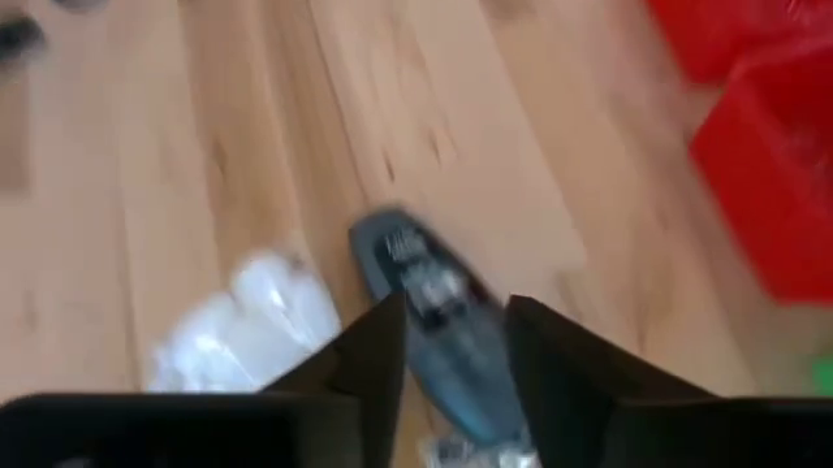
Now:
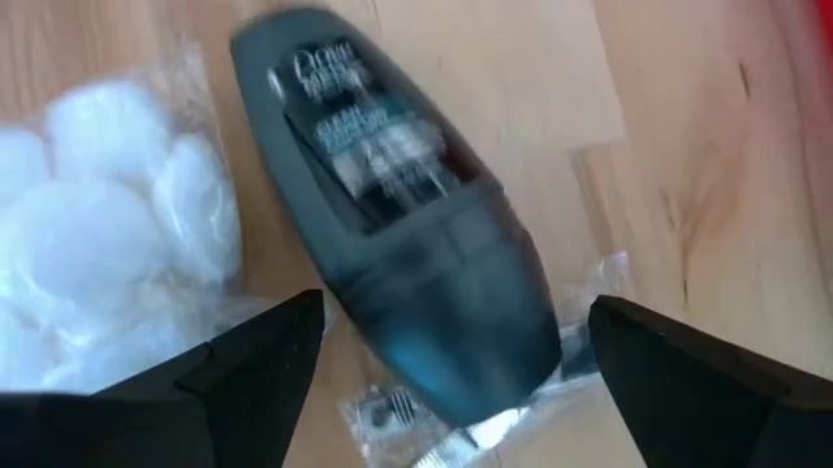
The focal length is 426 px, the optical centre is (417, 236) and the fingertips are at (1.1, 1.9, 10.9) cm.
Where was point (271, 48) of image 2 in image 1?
[373, 234]
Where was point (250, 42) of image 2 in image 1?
[361, 230]
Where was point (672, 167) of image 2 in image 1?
[620, 274]
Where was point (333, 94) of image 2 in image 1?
[408, 257]
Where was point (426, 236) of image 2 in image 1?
[459, 335]
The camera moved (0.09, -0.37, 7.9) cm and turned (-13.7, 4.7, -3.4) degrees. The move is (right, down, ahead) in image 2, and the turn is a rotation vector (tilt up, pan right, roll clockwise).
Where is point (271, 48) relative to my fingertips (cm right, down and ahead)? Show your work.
Match in image 1: (373, 234)
Lens distortion: small
Without the rotation = (373, 234) rotated by (13.7, -4.7, 3.4) degrees = (339, 126)
Parallax in y = 126 - 48 = 78 px
Pixels from centre = 126 - 236 = -110 px
Depth = (focal length × move down - pixels from centre × move ahead) / parallax = (426 × (-0.37) - (-110) × 7.9) / 78 = (-157.62 - (-869)) / 78 = 711.38 / 78 = 9.1 cm
Right of the camera = (x - centre x) × depth / focal length = (271 - 417) × 9.1 / 426 = -3.1 cm
Down from the camera = (y - centre y) × depth / focal length = (48 - 236) × 9.1 / 426 = -4.0 cm
From the fingertips = (right, down, depth) - fingertips = (-3.1, -4.0, 9.1) - (1.1, 1.9, 10.9) = (-4.2, -5.9, -1.8) cm
Would closing now pinch that exact spot? no
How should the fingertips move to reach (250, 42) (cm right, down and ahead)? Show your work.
Match in image 1: (361, 230)
Lens distortion: small
Without the rotation = (361, 230) rotated by (13.7, -4.7, 3.4) degrees = (326, 120)
Parallax in y = 120 - 42 = 78 px
Pixels from centre = 120 - 236 = -116 px
Depth = (focal length × move down - pixels from centre × move ahead) / parallax = (426 × (-0.37) - (-116) × 7.9) / 78 = (-157.62 - (-916.4)) / 78 = 758.78 / 78 = 9.7 cm
Right of the camera = (x - centre x) × depth / focal length = (250 - 417) × 9.7 / 426 = -3.8 cm
Down from the camera = (y - centre y) × depth / focal length = (42 - 236) × 9.7 / 426 = -4.4 cm
From the fingertips = (right, down, depth) - fingertips = (-3.8, -4.4, 9.7) - (1.1, 1.9, 10.9) = (-4.9, -6.3, -1.2) cm
Would closing now pinch that exact spot? no
